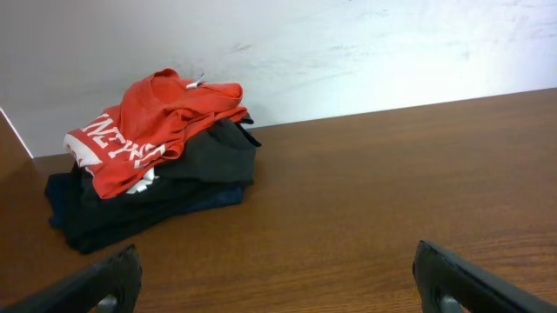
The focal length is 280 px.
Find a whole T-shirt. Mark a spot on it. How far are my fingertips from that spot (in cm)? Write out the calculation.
Where the fingertips would meet: at (276, 257), depth ~ 9.5 cm
Whole T-shirt: at (136, 137), depth ~ 38.0 cm
Ahead = object depth - fingertip depth = 38.0 - 9.5 = 28.5 cm
Right of the fingertips ~ -19.3 cm
Down from the fingertips ~ -6.0 cm
Distance = sqrt(ahead**2 + right**2 + down**2) = sqrt(28.5**2 + (-19.3)**2 + (-6.0)**2) = 34.9 cm
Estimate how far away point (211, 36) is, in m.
0.533
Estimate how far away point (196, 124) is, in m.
0.391
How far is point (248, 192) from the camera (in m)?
0.420
